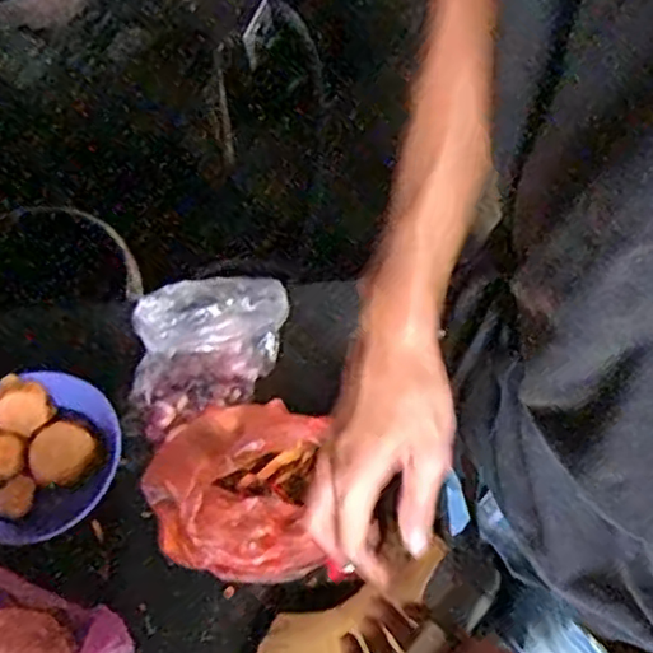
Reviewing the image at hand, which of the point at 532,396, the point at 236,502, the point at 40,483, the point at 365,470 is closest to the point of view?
the point at 532,396

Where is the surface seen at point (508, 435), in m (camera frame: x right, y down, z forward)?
(0.107, 0.065, 0.453)

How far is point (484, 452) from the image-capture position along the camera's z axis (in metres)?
0.48

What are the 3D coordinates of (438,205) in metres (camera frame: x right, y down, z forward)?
(0.061, -0.064, 0.427)

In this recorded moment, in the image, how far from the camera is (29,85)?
121.3cm

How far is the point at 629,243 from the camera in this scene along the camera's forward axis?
0.30 metres

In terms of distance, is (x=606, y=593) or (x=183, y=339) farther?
(x=183, y=339)

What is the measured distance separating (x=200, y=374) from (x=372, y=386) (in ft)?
1.04

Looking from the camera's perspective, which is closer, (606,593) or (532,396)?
(532,396)

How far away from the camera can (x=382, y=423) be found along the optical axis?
436 millimetres

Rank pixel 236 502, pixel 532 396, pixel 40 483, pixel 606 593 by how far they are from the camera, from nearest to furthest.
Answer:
pixel 532 396 < pixel 606 593 < pixel 236 502 < pixel 40 483

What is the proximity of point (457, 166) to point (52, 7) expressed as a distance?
3.056 feet

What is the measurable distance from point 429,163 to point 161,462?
35.8 centimetres

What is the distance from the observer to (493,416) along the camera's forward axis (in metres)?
0.46

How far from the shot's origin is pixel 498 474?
1.520ft

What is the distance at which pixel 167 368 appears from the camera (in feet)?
2.36

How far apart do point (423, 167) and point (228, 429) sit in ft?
1.07

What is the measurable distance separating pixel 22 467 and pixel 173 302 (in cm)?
19.7

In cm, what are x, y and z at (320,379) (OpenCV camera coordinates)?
(-0.6, 7.7, 111.7)

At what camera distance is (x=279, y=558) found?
0.60m

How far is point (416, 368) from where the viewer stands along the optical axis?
16.87 inches

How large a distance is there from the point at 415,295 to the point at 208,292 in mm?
339

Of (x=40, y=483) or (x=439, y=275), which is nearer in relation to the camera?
(x=439, y=275)
